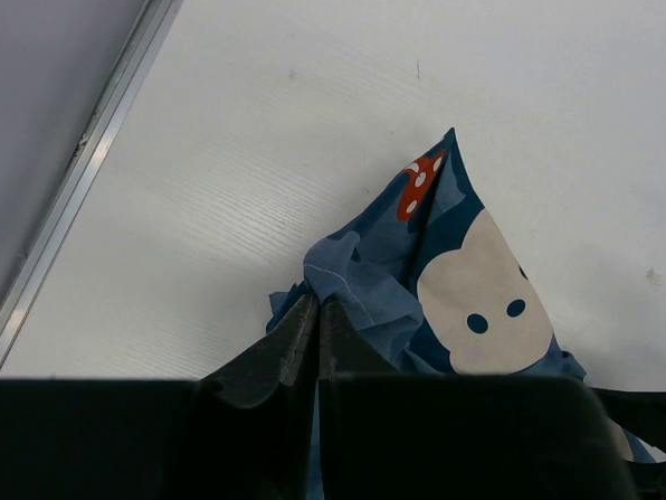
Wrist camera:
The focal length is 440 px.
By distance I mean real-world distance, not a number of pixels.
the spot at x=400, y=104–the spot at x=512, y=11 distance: 14 cm
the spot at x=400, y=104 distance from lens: 36 cm
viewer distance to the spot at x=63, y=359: 32 cm
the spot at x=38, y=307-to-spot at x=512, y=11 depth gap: 7 cm
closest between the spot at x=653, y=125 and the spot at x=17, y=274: The spot at x=17, y=274
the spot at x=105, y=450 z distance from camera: 3 cm
